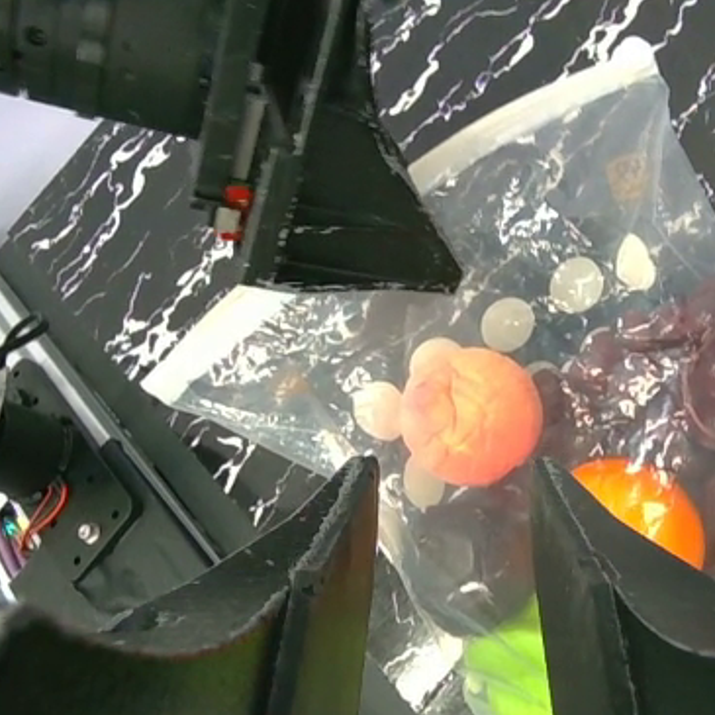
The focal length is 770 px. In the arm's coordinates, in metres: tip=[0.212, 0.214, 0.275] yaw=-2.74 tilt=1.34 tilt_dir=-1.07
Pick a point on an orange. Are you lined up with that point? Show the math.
Orange: at (645, 498)
Spot straight below the gripper: (664, 631)
Gap right in the image ≈ 0.008 m, after correcting for the viewing angle (in raw pixels, the point is left of the landing spot)
Gap up in the image ≈ 0.047 m
Image right, in the arm's axes = (cos(yaw), sin(yaw)) = (cos(-2.74), sin(-2.74)) = (-0.920, -0.391)
Image up, in the arm's axes = (-sin(yaw), cos(yaw)) = (0.391, -0.920)
Move = gap right * image right + gap up * image up = 0.008 * (-0.920, -0.391) + 0.047 * (0.391, -0.920) = (0.011, -0.046) m
Target = tip + move = (0.212, 0.214) + (0.011, -0.046) = (0.223, 0.168) m
Length of the move = sqrt(0.011^2 + (-0.046)^2) = 0.047 m
Lined up (within 0.02 m)? 0.047 >= 0.02, so no
